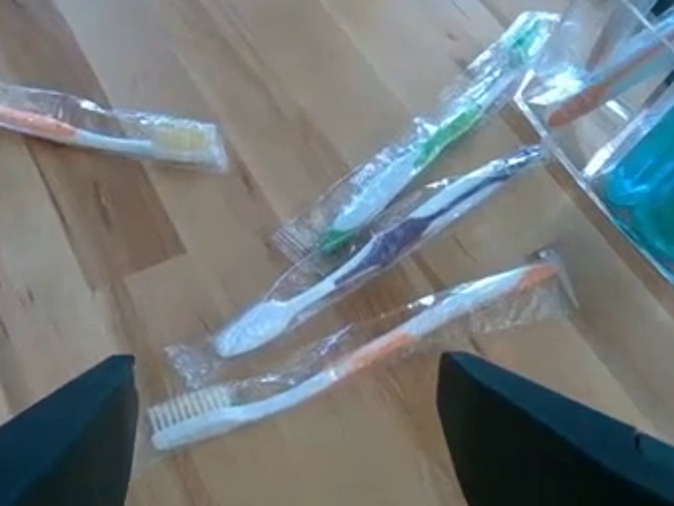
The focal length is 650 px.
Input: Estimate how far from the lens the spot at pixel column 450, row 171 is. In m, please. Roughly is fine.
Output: 0.32 metres
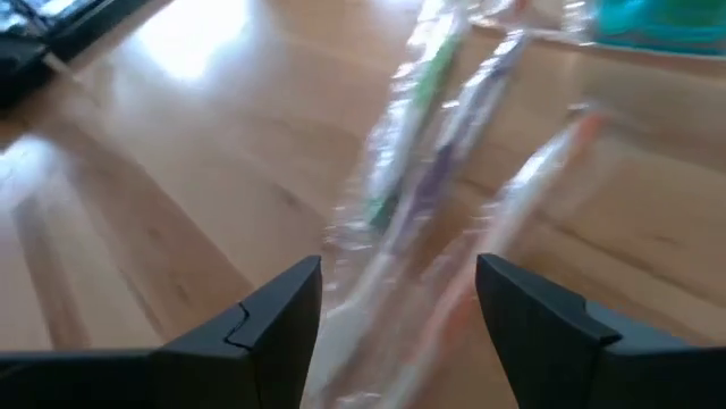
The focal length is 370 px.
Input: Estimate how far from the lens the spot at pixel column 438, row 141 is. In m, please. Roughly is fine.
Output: 0.17 metres
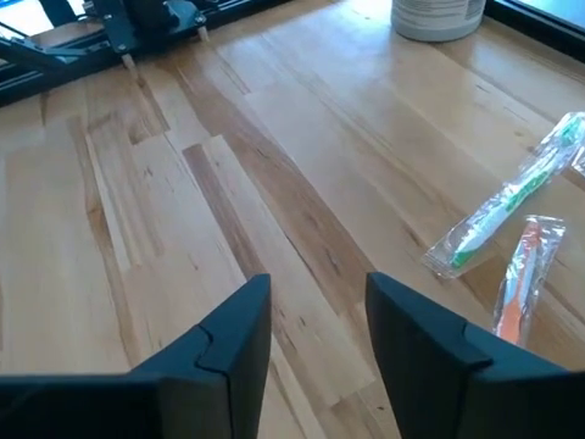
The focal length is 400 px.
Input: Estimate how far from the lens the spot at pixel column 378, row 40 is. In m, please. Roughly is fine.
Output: 0.48 metres
